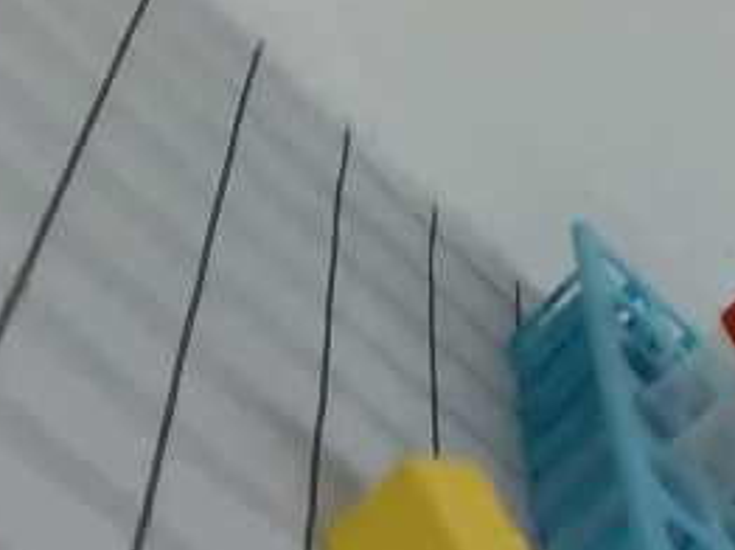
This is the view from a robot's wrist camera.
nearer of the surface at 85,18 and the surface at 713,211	the surface at 85,18
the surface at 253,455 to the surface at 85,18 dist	16.9 centimetres
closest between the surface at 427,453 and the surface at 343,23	the surface at 427,453
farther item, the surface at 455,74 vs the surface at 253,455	the surface at 455,74
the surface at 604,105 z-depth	66.1 centimetres
